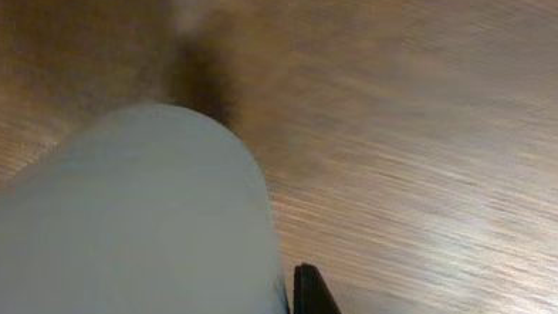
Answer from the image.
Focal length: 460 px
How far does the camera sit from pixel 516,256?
148 millimetres
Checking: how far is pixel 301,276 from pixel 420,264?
81 millimetres
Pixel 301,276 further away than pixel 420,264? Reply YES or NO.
NO
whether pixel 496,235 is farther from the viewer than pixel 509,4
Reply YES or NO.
YES
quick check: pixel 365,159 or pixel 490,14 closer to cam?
pixel 490,14
